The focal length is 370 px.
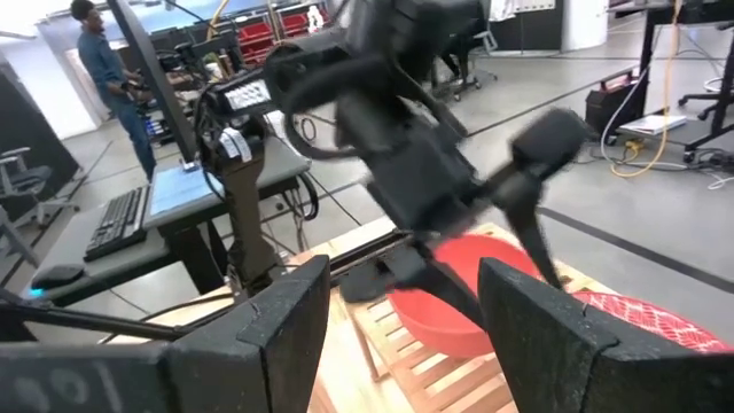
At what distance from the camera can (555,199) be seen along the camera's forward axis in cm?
241.0

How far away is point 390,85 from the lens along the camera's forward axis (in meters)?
0.253

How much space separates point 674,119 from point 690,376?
3.410m

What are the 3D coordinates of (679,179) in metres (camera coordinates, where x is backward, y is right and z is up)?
(-2.300, 1.927, 0.176)

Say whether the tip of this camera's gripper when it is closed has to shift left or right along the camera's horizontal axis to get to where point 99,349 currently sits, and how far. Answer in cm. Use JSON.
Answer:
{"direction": "left", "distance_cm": 3.7}

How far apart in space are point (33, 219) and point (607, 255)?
485.6 cm

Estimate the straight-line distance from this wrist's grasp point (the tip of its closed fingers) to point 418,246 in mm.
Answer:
145

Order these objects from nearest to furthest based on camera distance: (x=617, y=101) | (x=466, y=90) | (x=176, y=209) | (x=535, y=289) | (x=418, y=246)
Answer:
(x=535, y=289), (x=418, y=246), (x=176, y=209), (x=617, y=101), (x=466, y=90)

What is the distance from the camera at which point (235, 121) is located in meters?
0.487

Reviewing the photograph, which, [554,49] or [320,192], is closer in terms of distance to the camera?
[320,192]

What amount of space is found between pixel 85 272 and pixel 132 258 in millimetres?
113

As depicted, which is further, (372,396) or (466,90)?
(466,90)

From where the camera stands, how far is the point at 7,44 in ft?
14.881

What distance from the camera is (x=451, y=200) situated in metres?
0.236

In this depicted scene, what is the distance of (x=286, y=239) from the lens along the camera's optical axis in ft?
8.722

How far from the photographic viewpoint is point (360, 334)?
52.0 centimetres

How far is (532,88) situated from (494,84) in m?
0.633

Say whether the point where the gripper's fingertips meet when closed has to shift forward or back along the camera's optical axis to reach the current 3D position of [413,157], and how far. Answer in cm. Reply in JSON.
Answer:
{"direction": "forward", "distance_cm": 12.9}

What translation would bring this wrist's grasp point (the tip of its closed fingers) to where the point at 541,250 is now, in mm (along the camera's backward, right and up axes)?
(-139, 104, -10)

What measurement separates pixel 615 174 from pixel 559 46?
3796 millimetres

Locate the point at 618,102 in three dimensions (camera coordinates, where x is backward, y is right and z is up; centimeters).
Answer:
(-269.5, 181.1, 76.9)

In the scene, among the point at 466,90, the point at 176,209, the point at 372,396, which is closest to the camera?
the point at 372,396

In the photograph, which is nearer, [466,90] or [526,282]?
[526,282]

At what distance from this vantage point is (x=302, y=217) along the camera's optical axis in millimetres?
1627

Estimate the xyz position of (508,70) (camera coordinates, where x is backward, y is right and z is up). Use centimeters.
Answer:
(-550.0, 203.9, 204.0)

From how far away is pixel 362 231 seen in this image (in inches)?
37.54

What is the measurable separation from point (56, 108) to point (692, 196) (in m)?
6.967
